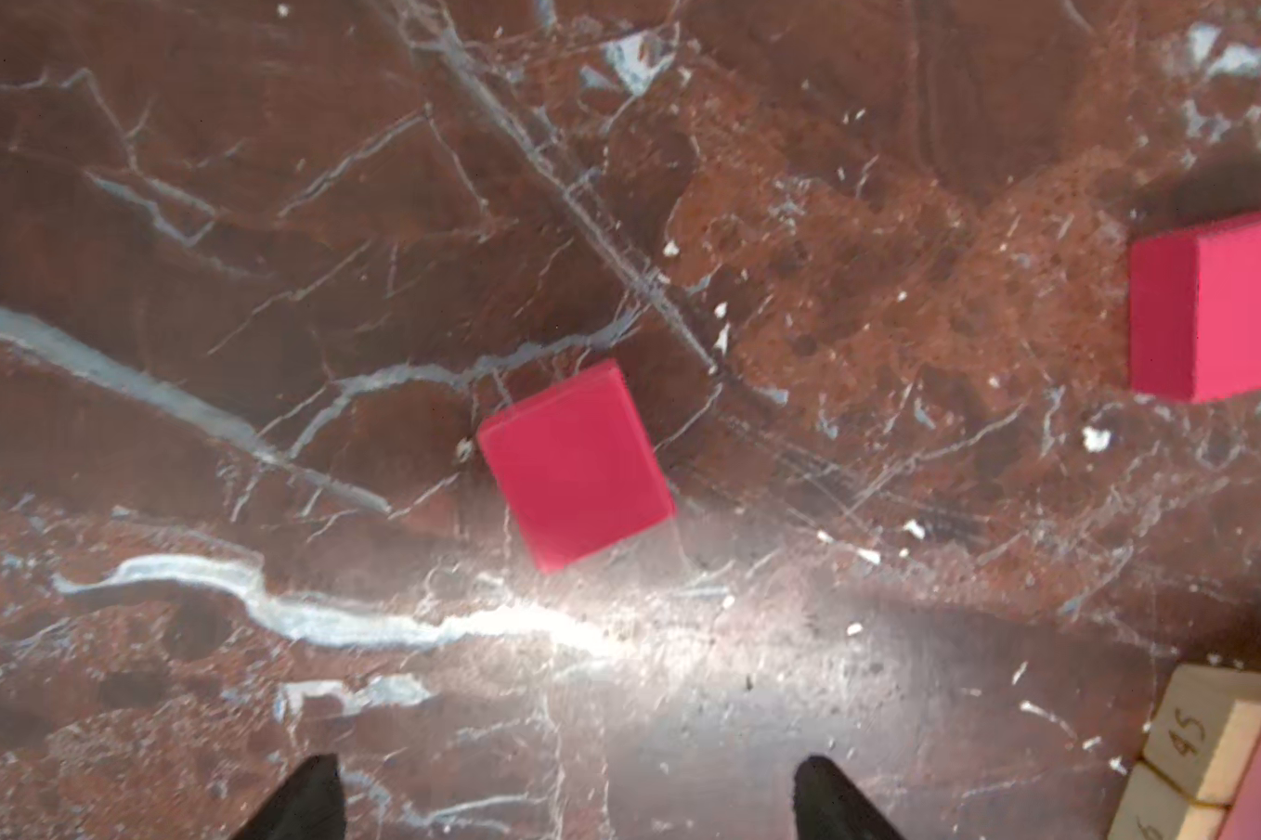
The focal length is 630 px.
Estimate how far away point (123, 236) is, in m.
0.125
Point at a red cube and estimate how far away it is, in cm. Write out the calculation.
Location: (569, 448)
Opposite edges: (542, 393), (612, 544)
Size in pixels = √((612 − 542)² + (544 − 393)²) = 166 px
Actual size ≈ 3.1 cm
Depth = focal length × actual size ÷ size in pixels = 630 × 3.1 ÷ 166 = 11.8 cm
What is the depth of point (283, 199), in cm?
12.3
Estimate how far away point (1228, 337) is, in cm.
11.7
